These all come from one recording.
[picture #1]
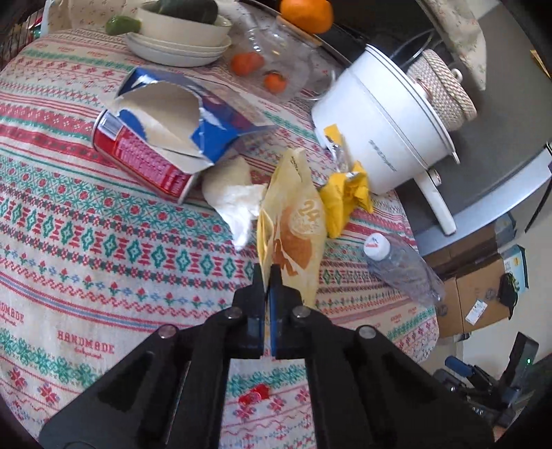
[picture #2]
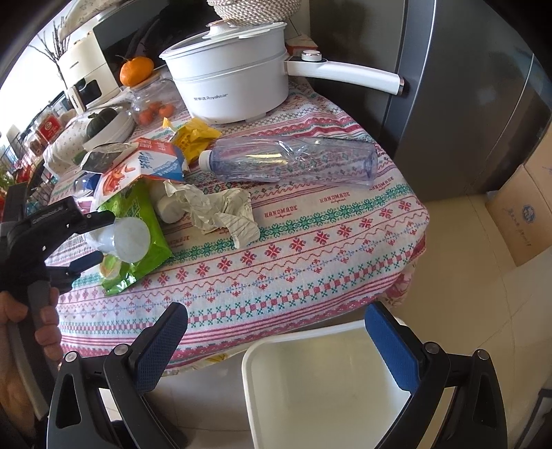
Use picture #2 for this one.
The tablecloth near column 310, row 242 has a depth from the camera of 23.3 centimetres.
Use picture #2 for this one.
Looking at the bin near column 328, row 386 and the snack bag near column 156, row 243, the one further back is the bin.
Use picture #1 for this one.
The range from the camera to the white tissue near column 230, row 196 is 14.5 centimetres.
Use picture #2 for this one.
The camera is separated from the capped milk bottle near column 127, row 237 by 18.3 centimetres.
